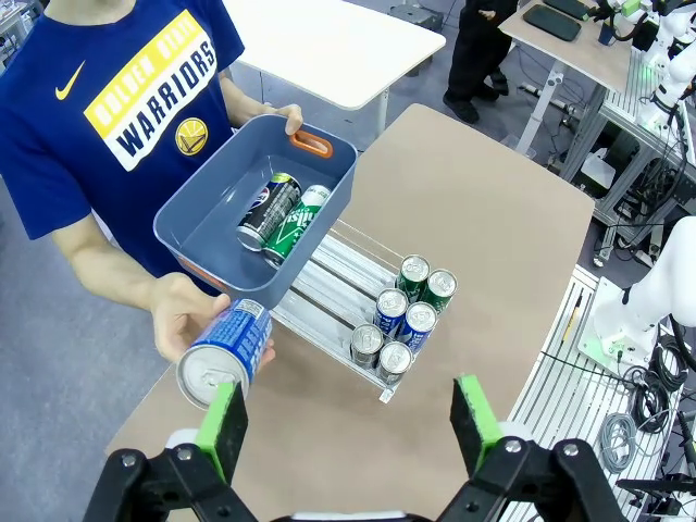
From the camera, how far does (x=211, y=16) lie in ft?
1.853

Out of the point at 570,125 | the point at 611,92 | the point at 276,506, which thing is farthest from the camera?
the point at 570,125

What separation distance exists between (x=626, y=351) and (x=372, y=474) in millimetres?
718

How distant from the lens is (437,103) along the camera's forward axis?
239.8 centimetres

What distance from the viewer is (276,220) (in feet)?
1.835

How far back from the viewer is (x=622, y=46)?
1.426m

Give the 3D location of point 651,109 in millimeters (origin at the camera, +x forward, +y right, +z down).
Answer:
(1277, 1355, -692)

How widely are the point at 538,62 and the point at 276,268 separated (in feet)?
10.708

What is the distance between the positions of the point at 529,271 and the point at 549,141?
6.340ft

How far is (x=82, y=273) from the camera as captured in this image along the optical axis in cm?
50.5

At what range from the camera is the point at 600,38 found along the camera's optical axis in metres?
1.373

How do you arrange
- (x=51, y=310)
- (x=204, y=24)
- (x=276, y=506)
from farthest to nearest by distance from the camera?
(x=51, y=310)
(x=276, y=506)
(x=204, y=24)

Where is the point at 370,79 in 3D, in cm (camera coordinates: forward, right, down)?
(113.4, 6.5, -57.5)

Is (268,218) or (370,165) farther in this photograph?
(370,165)

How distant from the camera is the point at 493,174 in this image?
0.945 metres

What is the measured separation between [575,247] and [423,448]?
0.602 m

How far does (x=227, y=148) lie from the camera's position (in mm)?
573

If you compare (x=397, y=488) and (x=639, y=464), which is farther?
(x=639, y=464)

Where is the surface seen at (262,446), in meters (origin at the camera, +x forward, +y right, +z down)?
(0.648, -0.158, 0.332)

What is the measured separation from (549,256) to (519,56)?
9.043ft

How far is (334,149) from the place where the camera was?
2.002 ft

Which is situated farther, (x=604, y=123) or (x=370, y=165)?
(x=604, y=123)

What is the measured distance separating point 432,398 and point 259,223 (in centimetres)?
44.7
